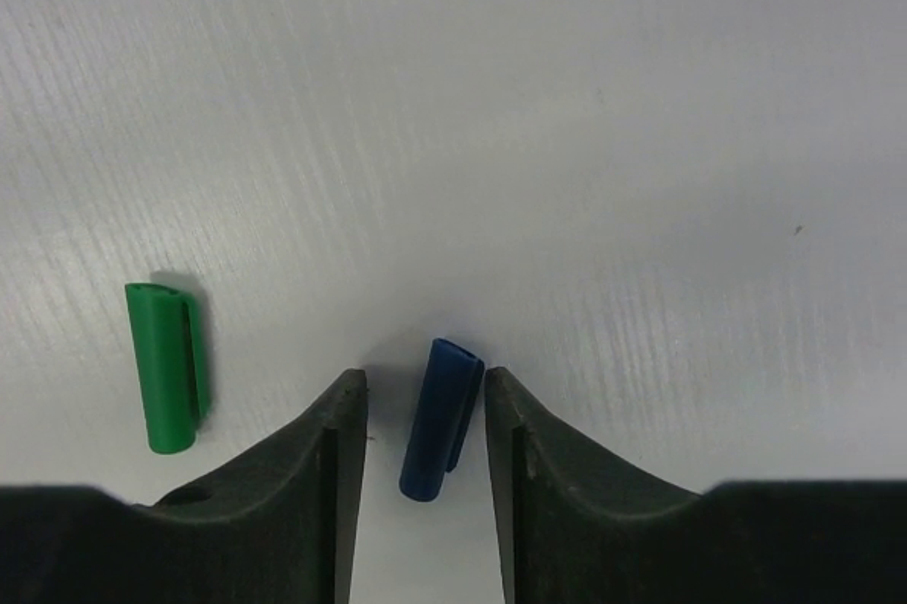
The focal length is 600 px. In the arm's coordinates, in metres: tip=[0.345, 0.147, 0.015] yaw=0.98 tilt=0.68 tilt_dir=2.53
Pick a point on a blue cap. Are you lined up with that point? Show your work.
Blue cap: pixel (440, 419)
Where the gripper would land if lowered straight down: (425, 380)
Gap right in the picture: about 0.003 m
Gap up in the picture: about -0.009 m
Picture right, in the arm's axes = (cos(yaw), sin(yaw)) = (cos(0.98), sin(0.98)) = (0.557, 0.830)
Picture up, in the arm's axes = (-sin(yaw), cos(yaw)) = (-0.830, 0.557)
Move = gap right * picture right + gap up * picture up = 0.003 * (0.557, 0.830) + (-0.009) * (-0.830, 0.557) = (0.009, -0.003) m
Target = tip + move = (0.345, 0.147) + (0.009, -0.003) = (0.354, 0.144) m
Distance to move = sqrt(0.009^2 + (-0.003)^2) = 0.009 m
Lined up (within 0.02 m)? 0.009 < 0.02, so yes
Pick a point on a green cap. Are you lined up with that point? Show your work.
Green cap: pixel (166, 367)
Where the gripper would land if lowered straight down: (425, 380)
Gap right in the picture: about -0.060 m
Gap up in the picture: about 0.007 m
Picture right, in the arm's axes = (cos(yaw), sin(yaw)) = (cos(0.98), sin(0.98)) = (0.557, 0.830)
Picture up, in the arm's axes = (-sin(yaw), cos(yaw)) = (-0.830, 0.557)
Move = gap right * picture right + gap up * picture up = -0.060 * (0.557, 0.830) + 0.007 * (-0.830, 0.557) = (-0.039, -0.046) m
Target = tip + move = (0.345, 0.147) + (-0.039, -0.046) = (0.306, 0.101) m
Distance to move = sqrt((-0.039)^2 + (-0.046)^2) = 0.060 m
Lined up (within 0.02 m)? 0.060 >= 0.02, so no
